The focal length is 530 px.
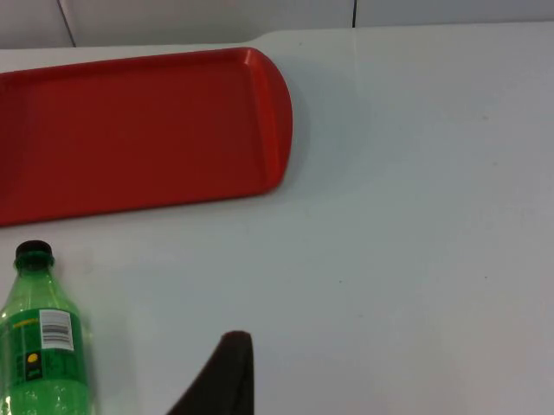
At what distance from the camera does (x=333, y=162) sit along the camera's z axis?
55.8 centimetres

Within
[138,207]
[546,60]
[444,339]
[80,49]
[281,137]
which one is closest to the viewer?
[444,339]

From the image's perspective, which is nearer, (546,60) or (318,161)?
(318,161)

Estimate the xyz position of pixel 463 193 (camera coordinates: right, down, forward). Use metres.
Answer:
(0.184, -0.029, 0.520)

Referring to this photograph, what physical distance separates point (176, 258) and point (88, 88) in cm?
29.8

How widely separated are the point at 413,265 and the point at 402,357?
0.09 meters

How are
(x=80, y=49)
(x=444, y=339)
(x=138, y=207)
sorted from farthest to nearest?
1. (x=80, y=49)
2. (x=138, y=207)
3. (x=444, y=339)

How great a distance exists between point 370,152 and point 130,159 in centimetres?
25.9

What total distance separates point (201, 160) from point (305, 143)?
0.12m

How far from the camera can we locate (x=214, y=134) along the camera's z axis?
0.59 m

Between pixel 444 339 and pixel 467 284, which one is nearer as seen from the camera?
pixel 444 339

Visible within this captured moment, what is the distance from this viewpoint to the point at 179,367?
41.5 cm

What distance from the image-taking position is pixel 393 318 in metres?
0.43

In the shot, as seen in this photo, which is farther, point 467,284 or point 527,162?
point 527,162

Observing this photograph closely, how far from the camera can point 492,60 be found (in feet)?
2.17

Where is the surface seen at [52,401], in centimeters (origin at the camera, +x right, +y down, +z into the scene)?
(-14.7, 11.8, 34.9)

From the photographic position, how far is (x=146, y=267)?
1.576ft

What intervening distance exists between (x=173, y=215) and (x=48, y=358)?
7.56 inches

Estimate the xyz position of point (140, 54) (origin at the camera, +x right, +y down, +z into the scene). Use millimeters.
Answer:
(-179, -223, 705)

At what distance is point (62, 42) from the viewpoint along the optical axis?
75.3 centimetres

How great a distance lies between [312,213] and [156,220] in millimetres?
153

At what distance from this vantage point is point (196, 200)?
52.3 centimetres

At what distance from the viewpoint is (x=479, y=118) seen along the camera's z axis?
0.59 meters
